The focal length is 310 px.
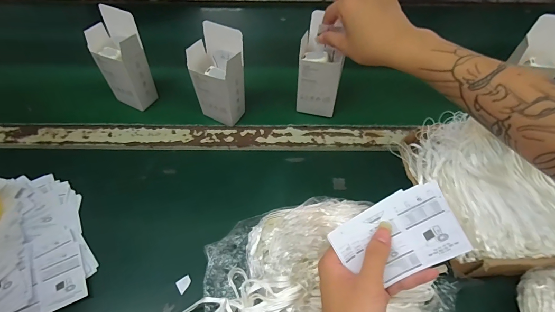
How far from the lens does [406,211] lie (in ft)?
1.03

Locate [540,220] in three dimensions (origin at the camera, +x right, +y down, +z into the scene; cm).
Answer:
(29.9, 7.4, 35.6)

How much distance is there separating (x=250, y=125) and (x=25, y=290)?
1.175 feet

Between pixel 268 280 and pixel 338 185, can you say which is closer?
pixel 268 280

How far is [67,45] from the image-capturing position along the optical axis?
2.320ft

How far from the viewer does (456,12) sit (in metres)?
0.85

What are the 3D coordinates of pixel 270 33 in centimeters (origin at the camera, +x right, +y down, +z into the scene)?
(-1.6, -29.0, 73.8)

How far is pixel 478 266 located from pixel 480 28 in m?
0.74

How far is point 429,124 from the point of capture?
0.44 m

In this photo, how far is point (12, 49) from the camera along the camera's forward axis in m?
0.64

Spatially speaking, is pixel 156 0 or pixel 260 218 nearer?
pixel 260 218

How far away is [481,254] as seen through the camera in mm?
347

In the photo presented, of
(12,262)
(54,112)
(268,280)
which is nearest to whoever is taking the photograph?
(268,280)

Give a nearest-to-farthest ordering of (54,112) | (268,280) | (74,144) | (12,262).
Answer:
(268,280), (12,262), (74,144), (54,112)

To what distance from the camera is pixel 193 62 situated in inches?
17.79

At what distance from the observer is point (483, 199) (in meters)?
0.38

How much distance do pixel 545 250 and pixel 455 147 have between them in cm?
14.3

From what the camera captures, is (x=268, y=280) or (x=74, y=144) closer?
(x=268, y=280)

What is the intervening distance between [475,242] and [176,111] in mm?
563

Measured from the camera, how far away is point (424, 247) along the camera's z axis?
0.30m

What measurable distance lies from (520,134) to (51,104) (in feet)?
2.79

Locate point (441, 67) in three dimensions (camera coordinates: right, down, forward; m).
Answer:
(0.164, -0.088, 0.313)

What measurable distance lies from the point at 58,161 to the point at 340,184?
0.41m
